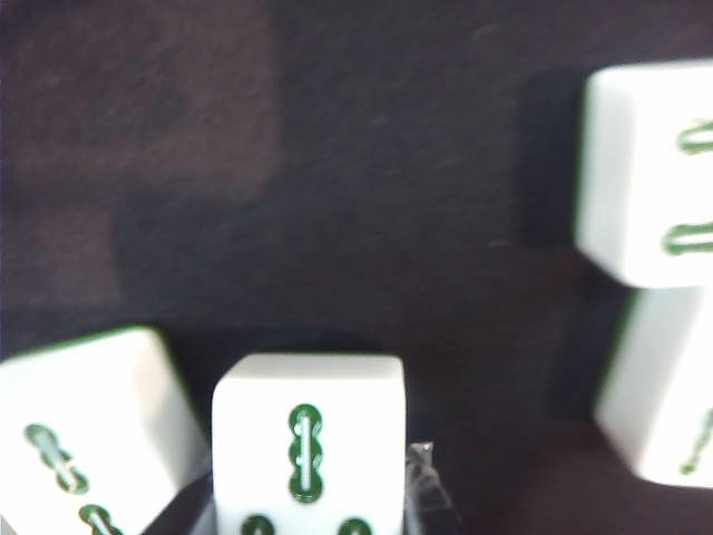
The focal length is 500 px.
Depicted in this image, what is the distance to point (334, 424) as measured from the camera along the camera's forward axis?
85 mm

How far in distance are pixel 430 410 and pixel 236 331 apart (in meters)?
0.047

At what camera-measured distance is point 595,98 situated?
3.39 inches

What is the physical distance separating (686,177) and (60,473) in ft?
0.404

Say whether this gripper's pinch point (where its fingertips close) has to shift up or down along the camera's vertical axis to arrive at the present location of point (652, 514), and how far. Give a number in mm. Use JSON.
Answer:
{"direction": "down", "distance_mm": 26}

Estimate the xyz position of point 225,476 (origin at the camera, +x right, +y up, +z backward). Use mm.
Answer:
(-23, -34, -84)

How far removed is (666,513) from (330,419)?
10.4 centimetres

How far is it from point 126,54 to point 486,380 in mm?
94

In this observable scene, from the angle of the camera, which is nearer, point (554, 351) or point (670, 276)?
point (670, 276)

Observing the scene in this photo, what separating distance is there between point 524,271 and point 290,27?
6.3cm

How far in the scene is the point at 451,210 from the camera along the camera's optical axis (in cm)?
9.6

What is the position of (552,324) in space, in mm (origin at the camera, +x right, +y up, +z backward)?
(39, -12, -108)

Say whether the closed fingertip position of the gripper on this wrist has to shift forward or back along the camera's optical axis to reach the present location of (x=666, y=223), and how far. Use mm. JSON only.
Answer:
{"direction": "back", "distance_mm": 18}

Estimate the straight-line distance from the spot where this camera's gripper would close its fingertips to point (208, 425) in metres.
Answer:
0.031

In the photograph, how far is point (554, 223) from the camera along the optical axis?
9.8 cm

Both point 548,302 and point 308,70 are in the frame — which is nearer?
point 308,70

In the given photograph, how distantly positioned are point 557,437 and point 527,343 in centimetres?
2.8

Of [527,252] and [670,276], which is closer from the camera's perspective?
[670,276]

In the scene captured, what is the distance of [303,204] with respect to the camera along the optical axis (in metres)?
0.094

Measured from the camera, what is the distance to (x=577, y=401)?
0.381 feet

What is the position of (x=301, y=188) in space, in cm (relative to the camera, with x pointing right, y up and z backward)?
(-1.2, 1.5, -9.3)

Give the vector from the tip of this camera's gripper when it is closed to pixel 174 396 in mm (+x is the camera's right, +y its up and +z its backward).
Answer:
(-31, 11, -11)

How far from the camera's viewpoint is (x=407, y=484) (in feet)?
0.279

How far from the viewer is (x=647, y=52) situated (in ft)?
0.285

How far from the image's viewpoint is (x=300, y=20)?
0.082 m
